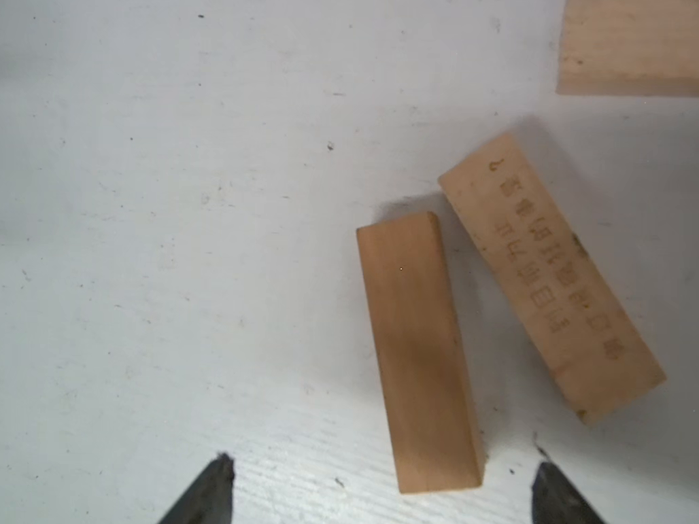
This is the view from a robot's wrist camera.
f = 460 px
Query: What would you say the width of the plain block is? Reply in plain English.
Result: Looks like 25 mm.
